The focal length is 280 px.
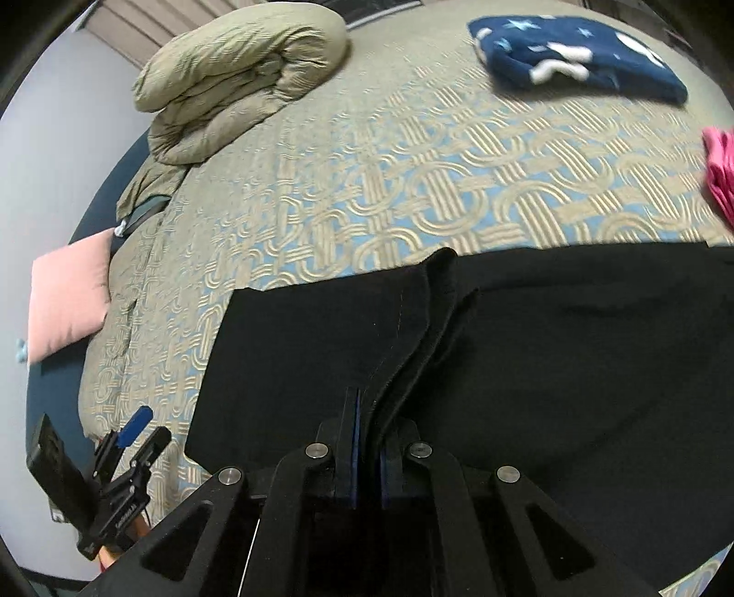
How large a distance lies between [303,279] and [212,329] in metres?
0.137

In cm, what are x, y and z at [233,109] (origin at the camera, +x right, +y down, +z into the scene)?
(-32.7, -50.7, 48.1)

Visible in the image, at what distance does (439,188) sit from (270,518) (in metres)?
0.238

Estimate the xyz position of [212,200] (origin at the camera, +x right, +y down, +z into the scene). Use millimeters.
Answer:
(-299, -227, 443)

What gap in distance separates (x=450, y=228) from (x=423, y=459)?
16.8 centimetres

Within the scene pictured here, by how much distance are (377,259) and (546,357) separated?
144 mm

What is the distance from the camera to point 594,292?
11.9cm

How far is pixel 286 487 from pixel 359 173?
28.5cm

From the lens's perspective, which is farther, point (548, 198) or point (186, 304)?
point (186, 304)

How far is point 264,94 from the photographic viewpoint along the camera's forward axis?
18.24 inches

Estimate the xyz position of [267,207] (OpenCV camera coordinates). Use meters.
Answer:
(-0.133, -0.147, 0.330)

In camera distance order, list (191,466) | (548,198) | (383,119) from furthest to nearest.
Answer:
(383,119) → (191,466) → (548,198)

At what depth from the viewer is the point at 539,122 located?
0.184 meters

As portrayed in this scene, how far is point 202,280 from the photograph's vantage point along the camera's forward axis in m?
0.343

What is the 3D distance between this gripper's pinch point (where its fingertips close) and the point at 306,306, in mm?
113

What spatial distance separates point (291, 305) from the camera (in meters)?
0.228

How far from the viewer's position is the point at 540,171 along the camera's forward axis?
0.561 feet

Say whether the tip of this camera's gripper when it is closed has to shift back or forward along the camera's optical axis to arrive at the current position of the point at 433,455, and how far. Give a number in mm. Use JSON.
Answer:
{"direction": "back", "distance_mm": 55}

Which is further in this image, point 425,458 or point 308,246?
point 308,246

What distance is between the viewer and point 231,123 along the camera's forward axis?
0.501 m

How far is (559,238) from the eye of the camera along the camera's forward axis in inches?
5.93

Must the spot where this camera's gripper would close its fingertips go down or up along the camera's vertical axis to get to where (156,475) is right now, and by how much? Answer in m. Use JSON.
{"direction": "down", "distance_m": 0.173}

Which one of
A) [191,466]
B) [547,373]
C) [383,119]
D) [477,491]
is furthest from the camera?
[383,119]

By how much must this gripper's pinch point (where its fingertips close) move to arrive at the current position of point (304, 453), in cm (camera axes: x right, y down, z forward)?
(-2.0, 0.3, -5.3)

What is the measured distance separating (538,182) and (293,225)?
0.243 m

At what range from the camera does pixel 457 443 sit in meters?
0.124

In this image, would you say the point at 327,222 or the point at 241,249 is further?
the point at 241,249
